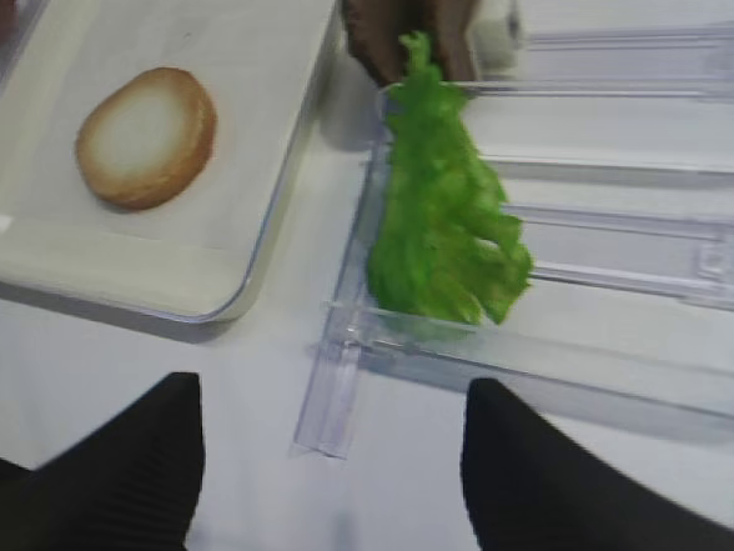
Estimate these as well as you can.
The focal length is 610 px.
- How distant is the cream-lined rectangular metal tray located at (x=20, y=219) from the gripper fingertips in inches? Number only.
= 14.7
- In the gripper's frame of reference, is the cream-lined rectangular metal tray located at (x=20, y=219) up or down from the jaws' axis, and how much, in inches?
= 1.8 down
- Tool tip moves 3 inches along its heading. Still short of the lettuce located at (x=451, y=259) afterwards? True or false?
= True
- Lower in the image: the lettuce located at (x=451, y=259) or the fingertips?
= The fingertips
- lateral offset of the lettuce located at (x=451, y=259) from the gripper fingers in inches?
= 1.8 to the right
